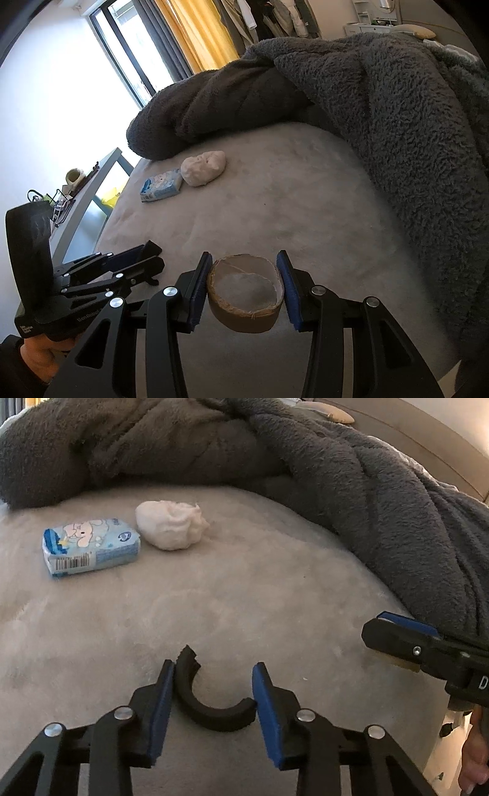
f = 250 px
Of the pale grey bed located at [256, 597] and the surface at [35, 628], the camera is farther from the pale grey bed located at [256, 597].
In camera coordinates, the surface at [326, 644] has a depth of 6.6 inches.
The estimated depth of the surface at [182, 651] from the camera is 4.8 inches.
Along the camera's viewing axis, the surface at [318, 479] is 10.7 inches out.
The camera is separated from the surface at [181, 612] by 6.0 inches.
